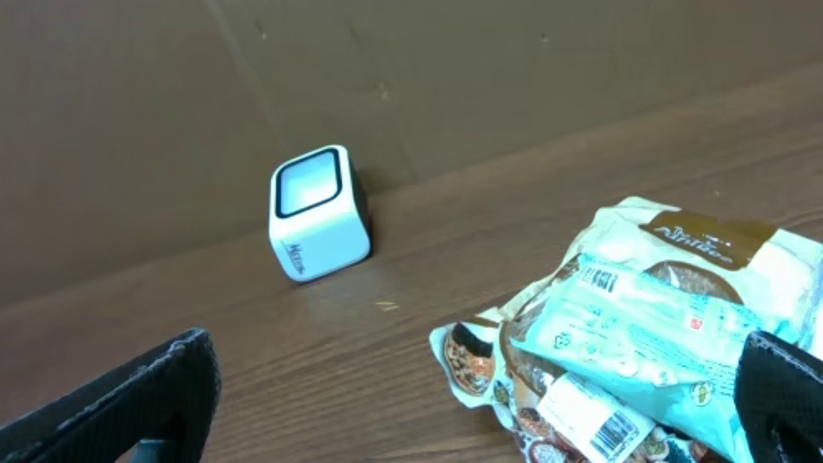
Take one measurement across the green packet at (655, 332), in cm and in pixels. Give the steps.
Actual size ≈ 6.7 cm
Edge pixels: (629, 403), (673, 286)
Apparent size = √((673 - 629)² + (403 - 286)²) = 125 px
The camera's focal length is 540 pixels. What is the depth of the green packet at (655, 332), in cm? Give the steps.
Depth = focal length × actual size / apparent size = 540 × 6.7 / 125 = 28.9 cm
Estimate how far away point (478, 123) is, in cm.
62.6
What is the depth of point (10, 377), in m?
0.576
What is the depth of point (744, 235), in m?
0.350
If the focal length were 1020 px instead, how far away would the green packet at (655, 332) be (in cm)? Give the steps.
Depth = focal length × actual size / apparent size = 1020 × 6.7 / 125 = 54.7 cm
